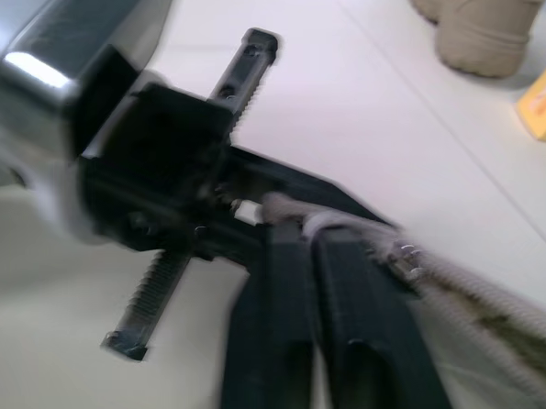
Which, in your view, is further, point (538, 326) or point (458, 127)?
point (458, 127)

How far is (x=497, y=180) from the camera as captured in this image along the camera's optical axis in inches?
12.19

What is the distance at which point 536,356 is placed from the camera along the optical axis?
73 millimetres

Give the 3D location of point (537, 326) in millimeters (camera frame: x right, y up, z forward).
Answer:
(53, -24, 72)

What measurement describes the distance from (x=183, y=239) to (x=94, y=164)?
0.033 meters

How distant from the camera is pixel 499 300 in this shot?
75 millimetres

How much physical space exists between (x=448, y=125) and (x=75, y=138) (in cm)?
34.4

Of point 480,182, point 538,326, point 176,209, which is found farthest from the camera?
point 480,182

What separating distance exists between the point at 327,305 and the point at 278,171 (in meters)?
0.060

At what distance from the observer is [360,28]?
16.99 inches

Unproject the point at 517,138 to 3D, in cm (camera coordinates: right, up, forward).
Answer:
(23.9, 6.4, 35.4)

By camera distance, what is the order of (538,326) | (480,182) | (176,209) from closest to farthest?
(538,326)
(176,209)
(480,182)

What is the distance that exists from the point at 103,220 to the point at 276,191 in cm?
5.5

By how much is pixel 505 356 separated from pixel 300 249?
0.047 metres

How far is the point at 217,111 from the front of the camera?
0.374 ft

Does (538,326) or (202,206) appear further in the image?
(202,206)

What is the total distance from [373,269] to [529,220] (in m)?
0.283

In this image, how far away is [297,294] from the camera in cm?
6.3

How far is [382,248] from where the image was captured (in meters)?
0.088

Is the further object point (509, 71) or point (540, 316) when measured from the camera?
point (509, 71)

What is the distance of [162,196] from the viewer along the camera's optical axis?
3.88 inches

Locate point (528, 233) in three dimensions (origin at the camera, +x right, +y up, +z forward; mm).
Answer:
(195, -22, 276)

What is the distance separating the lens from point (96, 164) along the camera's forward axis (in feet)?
0.322
